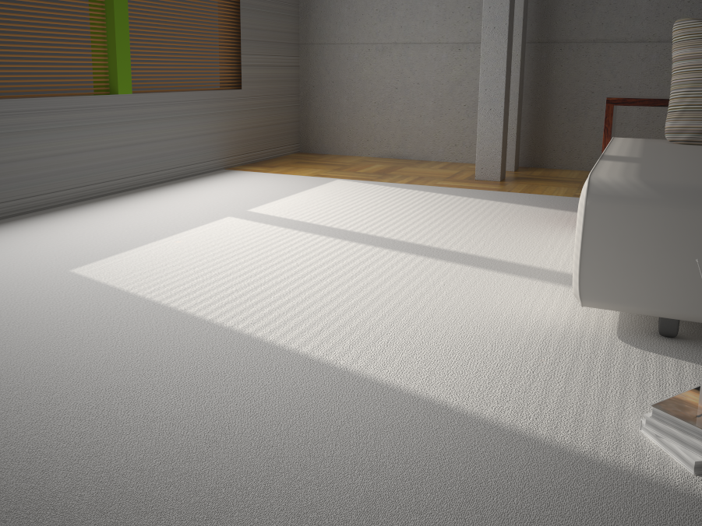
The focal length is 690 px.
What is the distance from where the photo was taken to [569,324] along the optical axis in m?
2.39

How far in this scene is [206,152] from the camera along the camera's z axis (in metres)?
5.52

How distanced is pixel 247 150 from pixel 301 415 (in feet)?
15.1

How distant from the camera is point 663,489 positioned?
148 centimetres

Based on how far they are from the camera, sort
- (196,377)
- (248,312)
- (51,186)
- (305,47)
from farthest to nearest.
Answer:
(305,47)
(51,186)
(248,312)
(196,377)

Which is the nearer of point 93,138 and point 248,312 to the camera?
point 248,312

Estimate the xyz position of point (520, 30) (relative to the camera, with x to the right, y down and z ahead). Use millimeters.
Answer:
(1397, -1908, 5523)

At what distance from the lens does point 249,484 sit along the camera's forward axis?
1.47m

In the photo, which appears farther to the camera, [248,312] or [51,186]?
[51,186]

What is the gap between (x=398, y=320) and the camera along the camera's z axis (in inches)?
94.4

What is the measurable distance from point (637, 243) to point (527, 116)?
4.12 metres

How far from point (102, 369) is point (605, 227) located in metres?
1.58

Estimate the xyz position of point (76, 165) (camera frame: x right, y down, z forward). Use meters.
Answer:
(-1.72, -0.61, 4.28)

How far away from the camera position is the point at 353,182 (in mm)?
5206

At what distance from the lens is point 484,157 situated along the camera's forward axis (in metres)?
5.31

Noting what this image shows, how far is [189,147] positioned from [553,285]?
134 inches

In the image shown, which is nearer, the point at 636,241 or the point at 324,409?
the point at 324,409

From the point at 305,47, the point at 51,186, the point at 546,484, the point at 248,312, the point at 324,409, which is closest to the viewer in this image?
the point at 546,484

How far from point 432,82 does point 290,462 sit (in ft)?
17.2

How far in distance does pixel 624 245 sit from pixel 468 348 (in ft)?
1.93

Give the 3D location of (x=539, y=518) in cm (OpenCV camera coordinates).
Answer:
(36, 49, 138)

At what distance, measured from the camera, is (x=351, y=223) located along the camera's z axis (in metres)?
3.84

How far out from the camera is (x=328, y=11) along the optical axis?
650cm
